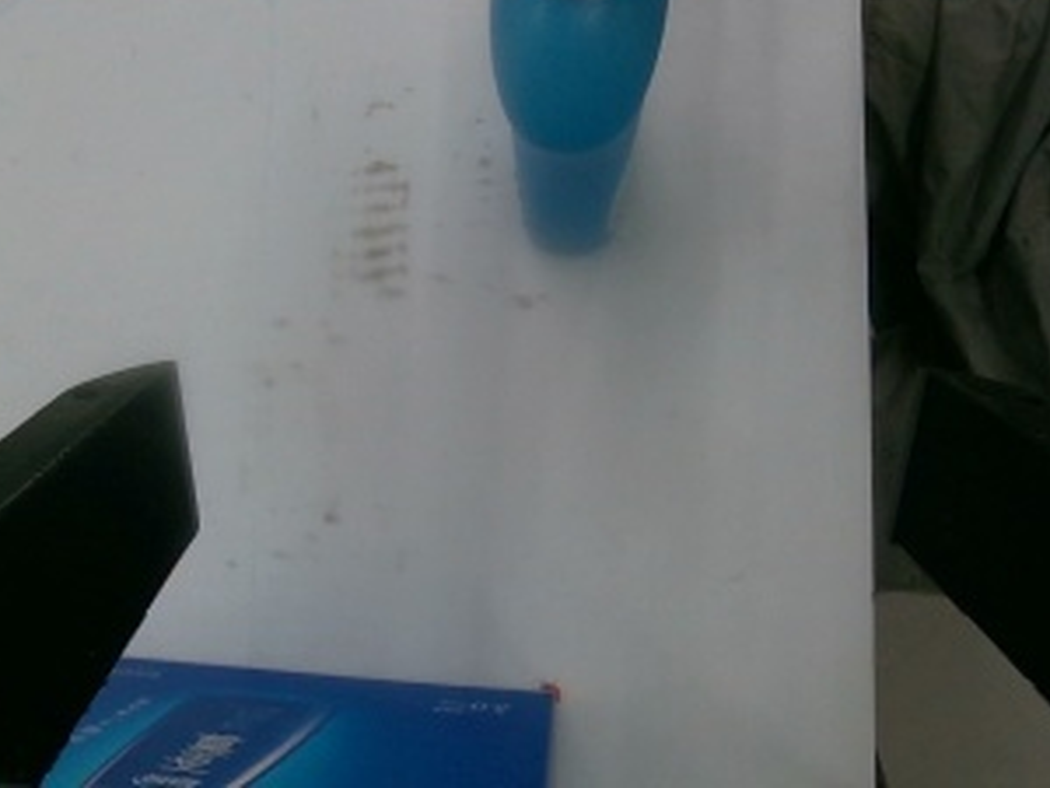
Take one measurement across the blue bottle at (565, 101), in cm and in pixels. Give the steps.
Real size ≈ 4.2 cm
Edge pixels: (502, 101), (642, 101)
Size in pixels = 642 - 502 = 140 px
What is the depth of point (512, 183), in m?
0.387
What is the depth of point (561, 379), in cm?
37.5
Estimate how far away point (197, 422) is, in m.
0.399
